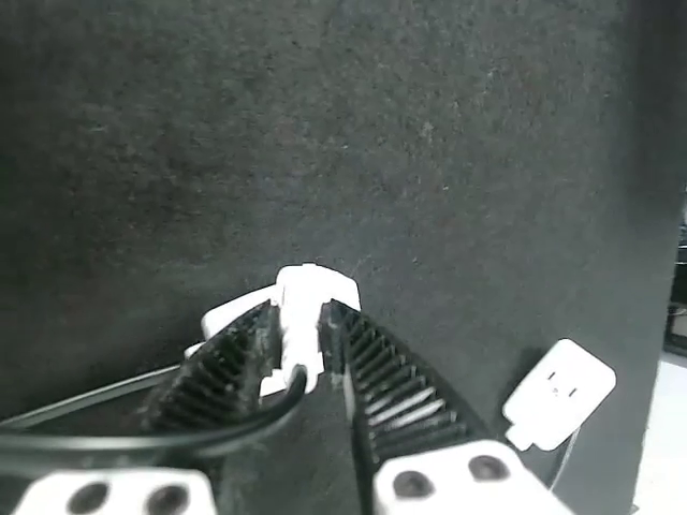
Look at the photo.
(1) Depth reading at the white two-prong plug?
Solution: 13.6 cm
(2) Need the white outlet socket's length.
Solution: 5.8 cm
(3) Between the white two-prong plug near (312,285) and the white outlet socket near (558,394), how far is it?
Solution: 16.1 cm
